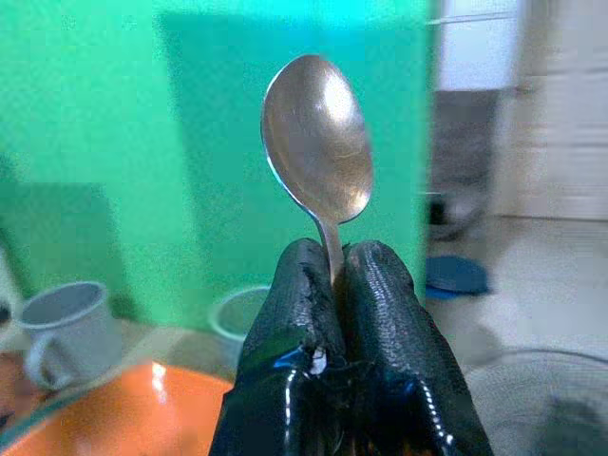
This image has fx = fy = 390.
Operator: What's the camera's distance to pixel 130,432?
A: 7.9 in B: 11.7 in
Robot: B
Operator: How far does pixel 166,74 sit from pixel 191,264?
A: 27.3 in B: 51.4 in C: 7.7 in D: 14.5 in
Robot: C
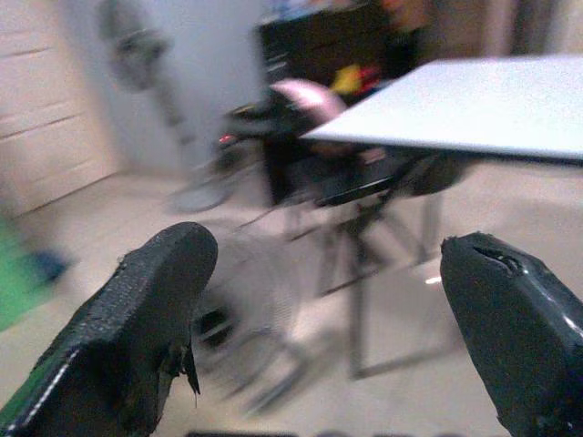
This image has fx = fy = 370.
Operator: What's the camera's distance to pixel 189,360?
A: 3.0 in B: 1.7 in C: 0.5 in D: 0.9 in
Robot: A
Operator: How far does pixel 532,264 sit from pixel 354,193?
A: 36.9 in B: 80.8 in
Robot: A
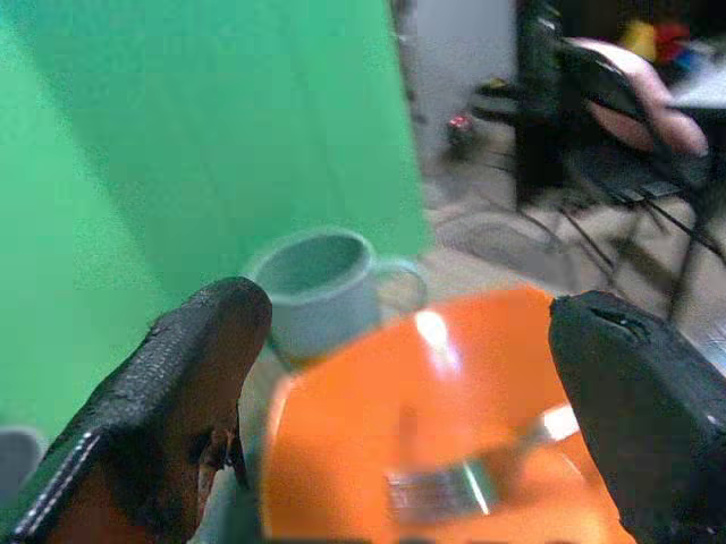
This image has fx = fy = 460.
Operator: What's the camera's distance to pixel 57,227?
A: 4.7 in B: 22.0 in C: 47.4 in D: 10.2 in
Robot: D
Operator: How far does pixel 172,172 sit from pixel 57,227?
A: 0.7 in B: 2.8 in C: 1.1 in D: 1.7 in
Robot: B
